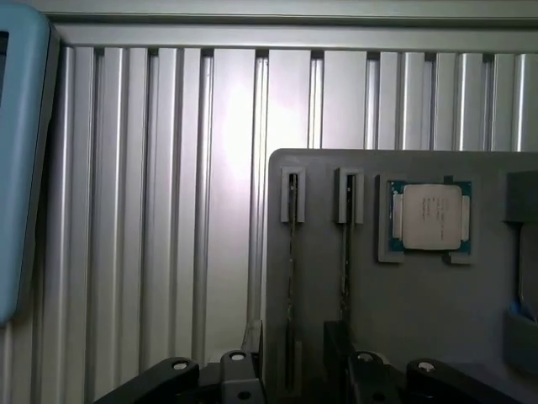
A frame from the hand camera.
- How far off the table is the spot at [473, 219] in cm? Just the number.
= 2.0
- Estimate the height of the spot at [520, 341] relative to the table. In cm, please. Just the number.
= 2.5
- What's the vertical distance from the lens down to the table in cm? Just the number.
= 23.7
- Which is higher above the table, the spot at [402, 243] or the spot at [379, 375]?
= spot at [379, 375]
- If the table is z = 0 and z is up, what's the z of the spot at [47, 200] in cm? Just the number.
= 0.0
